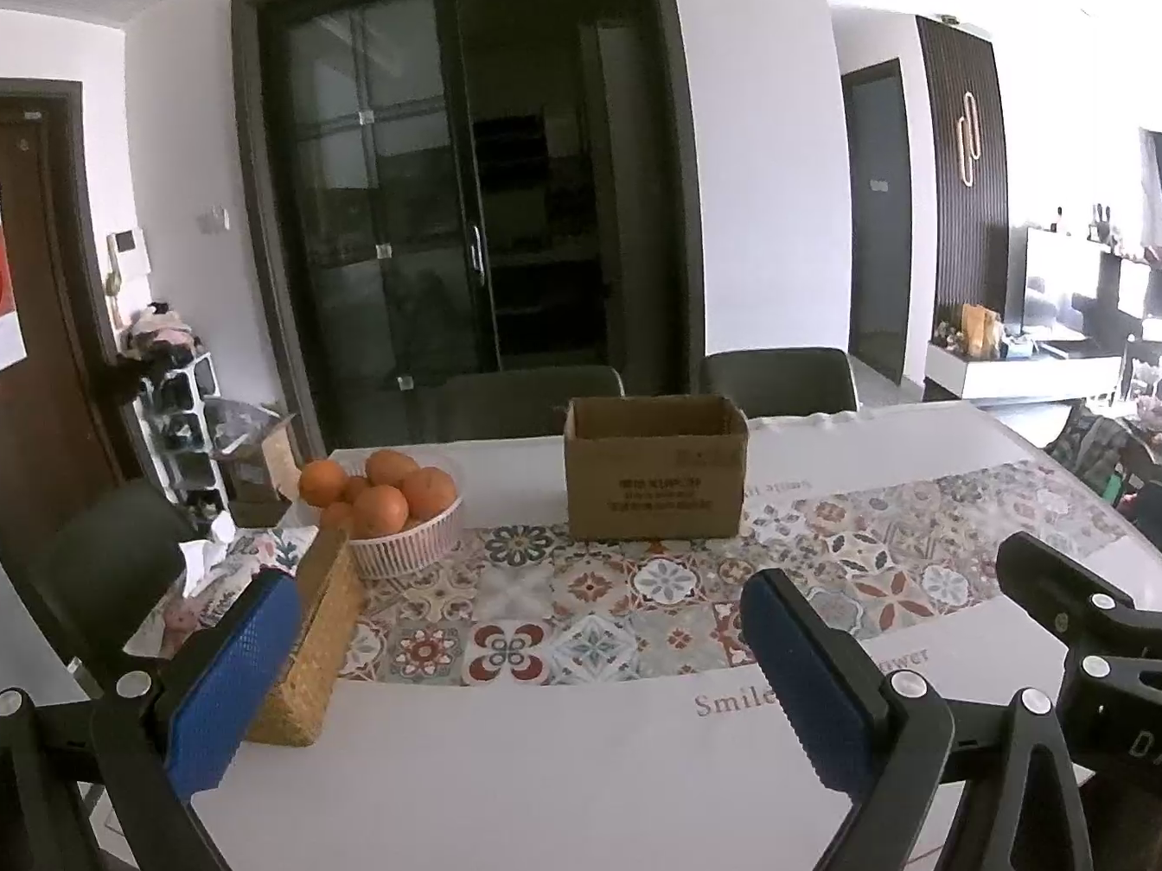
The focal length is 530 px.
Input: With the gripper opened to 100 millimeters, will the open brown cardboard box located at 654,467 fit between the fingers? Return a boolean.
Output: False
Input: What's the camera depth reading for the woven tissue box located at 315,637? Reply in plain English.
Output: Somewhere near 481 millimeters.
